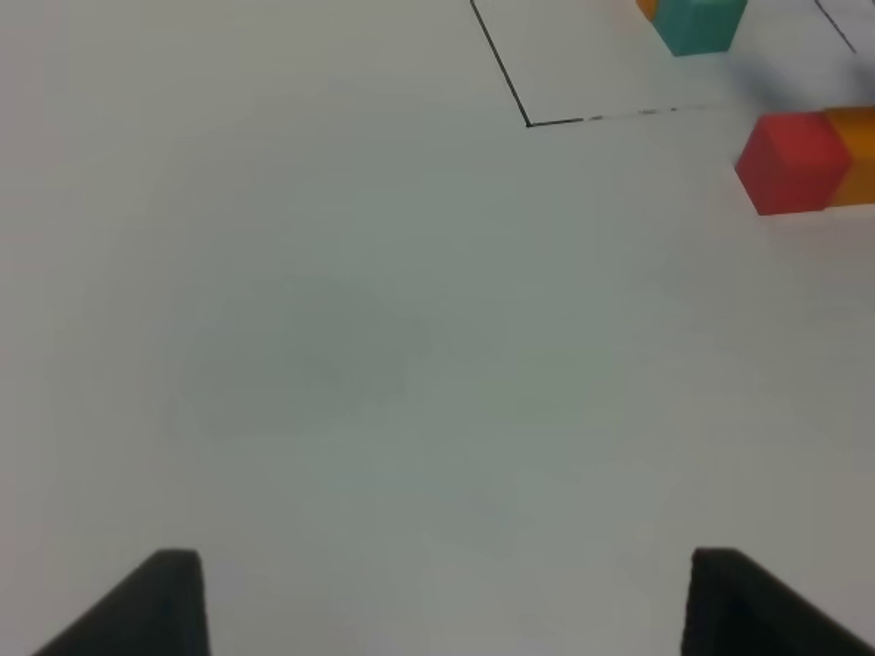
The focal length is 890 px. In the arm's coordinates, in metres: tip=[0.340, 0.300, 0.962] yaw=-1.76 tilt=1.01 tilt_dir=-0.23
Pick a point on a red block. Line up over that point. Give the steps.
Red block: pixel (792, 169)
Going straight down, the gripper lands: below the image
Error right in the image ≈ 0.199 m
Error up in the image ≈ 0.305 m
Image right, in the arm's axes = (cos(yaw), sin(yaw)) = (cos(-1.76), sin(-1.76)) = (-0.188, -0.982)
Image up, in the arm's axes = (-sin(yaw), cos(yaw)) = (0.982, -0.188)
Move = error right × image right + error up × image up = 0.199 × (-0.188, -0.982) + 0.305 × (0.982, -0.188) = (0.262, -0.253) m
Goal = tip + move = (0.340, 0.300) + (0.262, -0.253) = (0.602, 0.047) m
Length of the move = √(0.262² + (-0.253)²) = 0.364 m
Already lined up (within 0.02 m)? 0.364 ≥ 0.02, so no
